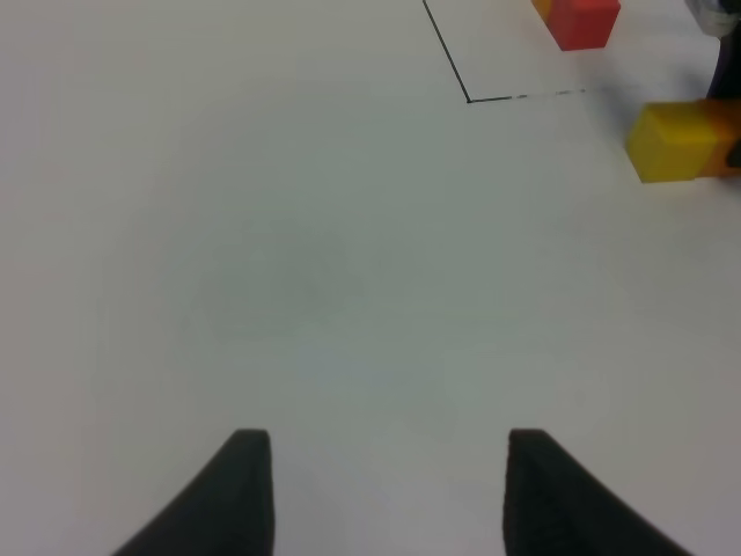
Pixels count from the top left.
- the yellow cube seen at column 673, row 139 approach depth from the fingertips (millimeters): 372
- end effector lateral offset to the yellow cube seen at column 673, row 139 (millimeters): 198 right
